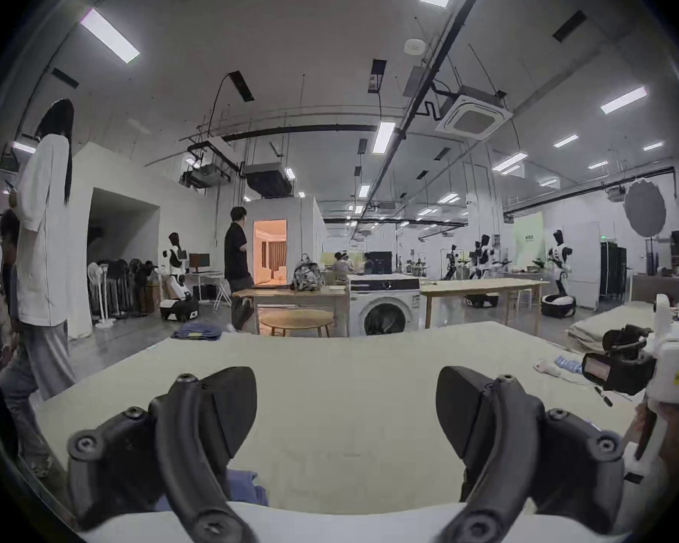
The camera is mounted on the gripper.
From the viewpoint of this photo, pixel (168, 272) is 2981 mm away.
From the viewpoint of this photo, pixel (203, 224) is 5435 mm away.
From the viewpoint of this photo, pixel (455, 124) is 2717 mm away.
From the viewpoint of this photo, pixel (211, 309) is 4284 mm away.
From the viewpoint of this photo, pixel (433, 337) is 1078 mm away.
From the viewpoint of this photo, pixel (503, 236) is 5634 mm away.
